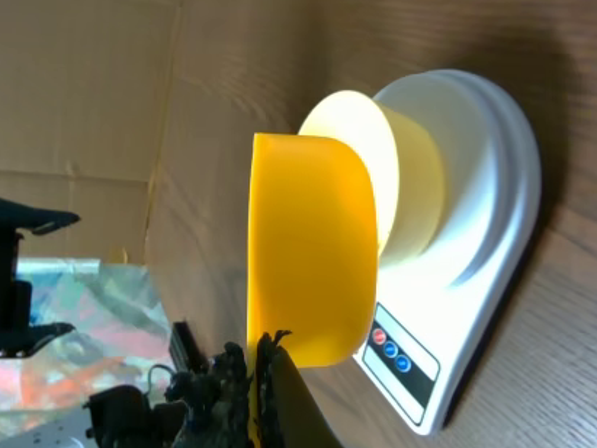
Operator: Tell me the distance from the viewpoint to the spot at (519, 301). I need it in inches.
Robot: 11.1 inches
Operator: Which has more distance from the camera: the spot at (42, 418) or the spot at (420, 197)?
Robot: the spot at (42, 418)
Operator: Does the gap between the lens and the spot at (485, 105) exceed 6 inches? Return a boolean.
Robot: true
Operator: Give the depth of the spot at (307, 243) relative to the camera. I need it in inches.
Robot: 4.5 inches
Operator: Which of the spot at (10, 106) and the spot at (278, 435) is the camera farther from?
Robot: the spot at (10, 106)
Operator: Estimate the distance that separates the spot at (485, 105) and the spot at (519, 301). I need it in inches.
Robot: 4.4 inches
